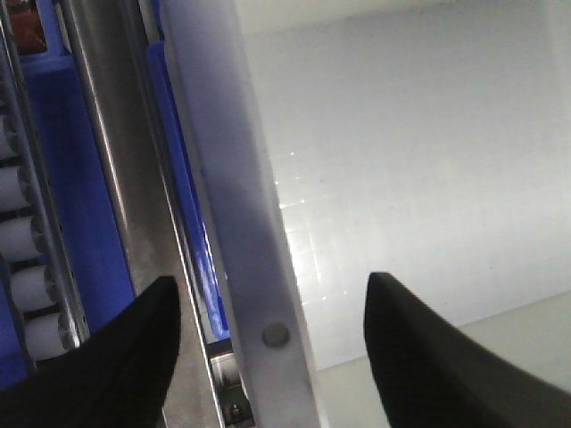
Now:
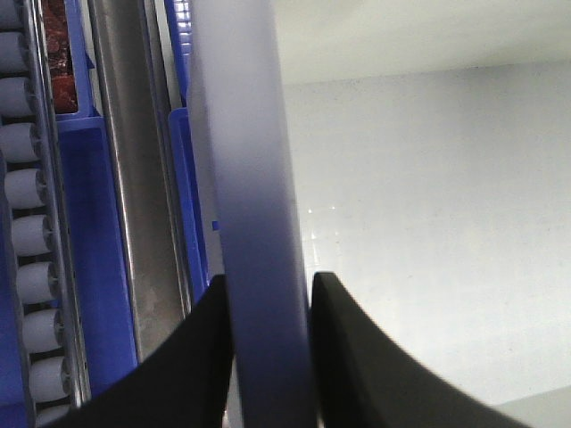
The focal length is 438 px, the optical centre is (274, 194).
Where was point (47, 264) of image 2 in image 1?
[29, 219]
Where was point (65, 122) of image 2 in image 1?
[34, 64]
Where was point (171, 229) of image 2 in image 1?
[161, 174]
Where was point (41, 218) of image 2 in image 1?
[15, 169]
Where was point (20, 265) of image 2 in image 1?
[1, 222]
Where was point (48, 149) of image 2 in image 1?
[14, 92]
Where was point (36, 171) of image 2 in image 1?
[2, 118]
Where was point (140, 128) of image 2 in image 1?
[115, 62]
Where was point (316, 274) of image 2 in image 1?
moved
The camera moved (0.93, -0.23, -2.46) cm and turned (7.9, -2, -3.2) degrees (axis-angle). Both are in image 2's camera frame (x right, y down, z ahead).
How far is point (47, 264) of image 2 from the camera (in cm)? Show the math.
Match in image 1: (29, 219)
Lens distortion: small
Corrected for the turn = (29, 219) rotated by (-7.9, 2, 3.2) degrees = (42, 266)
Shift in x = 42 - 47 = -5 px, too small to triangulate
Depth ≈ 33.4 cm
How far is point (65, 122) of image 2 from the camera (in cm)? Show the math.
Match in image 1: (34, 64)
Lens distortion: small
Corrected for the turn = (34, 64) rotated by (-7.9, 2, 3.2) degrees = (66, 117)
Shift in y = 117 - 122 = -5 px, too small to triangulate
Depth ≈ 69.8 cm
